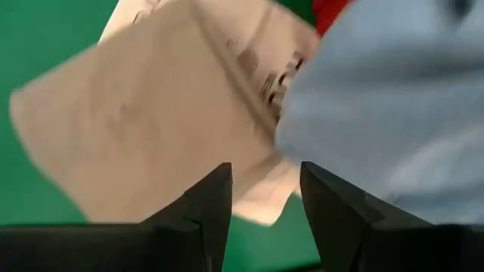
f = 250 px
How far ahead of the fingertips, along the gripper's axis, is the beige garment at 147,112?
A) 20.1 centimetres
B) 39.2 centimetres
A
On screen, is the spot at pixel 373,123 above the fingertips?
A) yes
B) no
A
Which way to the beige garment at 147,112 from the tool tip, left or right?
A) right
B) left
B
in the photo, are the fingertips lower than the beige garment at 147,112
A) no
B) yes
B
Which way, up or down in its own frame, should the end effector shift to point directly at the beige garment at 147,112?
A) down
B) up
A
